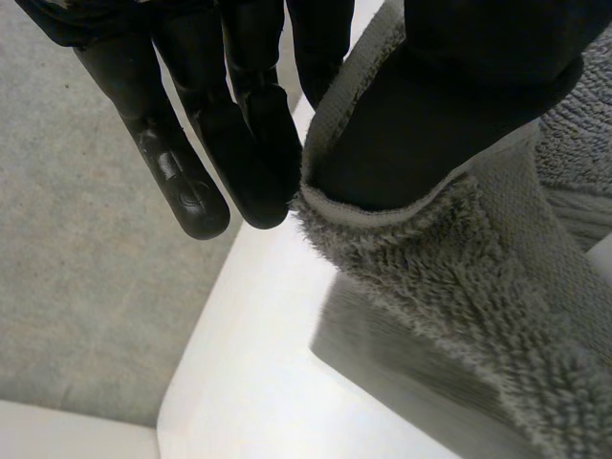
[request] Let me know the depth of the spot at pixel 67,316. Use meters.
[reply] 0.54 meters
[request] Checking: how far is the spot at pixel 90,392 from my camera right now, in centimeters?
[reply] 56 centimeters
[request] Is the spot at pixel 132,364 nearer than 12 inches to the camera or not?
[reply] nope
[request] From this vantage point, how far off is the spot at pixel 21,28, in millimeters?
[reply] 500 millimeters
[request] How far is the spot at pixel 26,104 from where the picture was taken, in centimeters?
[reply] 51 centimeters
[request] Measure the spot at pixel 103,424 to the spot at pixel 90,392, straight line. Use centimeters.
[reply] 5 centimeters
